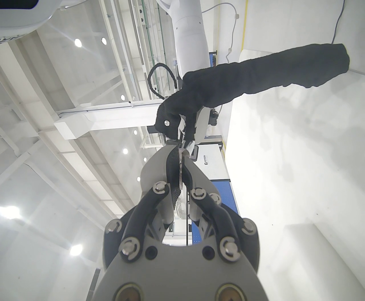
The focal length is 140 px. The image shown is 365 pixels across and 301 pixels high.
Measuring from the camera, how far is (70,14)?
3.03 meters

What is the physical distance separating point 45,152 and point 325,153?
5.61 metres

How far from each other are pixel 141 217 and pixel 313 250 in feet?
0.85

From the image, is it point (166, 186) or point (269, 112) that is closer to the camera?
point (166, 186)

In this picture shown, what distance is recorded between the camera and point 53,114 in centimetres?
362.6

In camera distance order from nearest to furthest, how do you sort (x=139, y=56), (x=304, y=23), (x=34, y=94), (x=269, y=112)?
(x=269, y=112), (x=304, y=23), (x=34, y=94), (x=139, y=56)

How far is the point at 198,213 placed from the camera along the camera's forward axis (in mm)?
84

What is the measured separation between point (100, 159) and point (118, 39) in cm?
382.3

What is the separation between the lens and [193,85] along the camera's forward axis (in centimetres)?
15.4

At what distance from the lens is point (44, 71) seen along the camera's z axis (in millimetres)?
3297

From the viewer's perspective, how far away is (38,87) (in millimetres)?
3166

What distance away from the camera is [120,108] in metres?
3.81

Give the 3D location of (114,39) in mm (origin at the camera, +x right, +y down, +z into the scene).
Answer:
(-1937, -3426, 3772)

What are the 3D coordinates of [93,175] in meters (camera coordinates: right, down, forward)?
(-2.981, 0.677, 4.598)

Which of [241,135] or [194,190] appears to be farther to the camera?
[241,135]

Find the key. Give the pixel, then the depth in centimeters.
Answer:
(181, 168), 11.6 centimeters

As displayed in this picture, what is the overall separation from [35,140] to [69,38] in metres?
3.04

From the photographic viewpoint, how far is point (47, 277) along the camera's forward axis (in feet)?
10.53
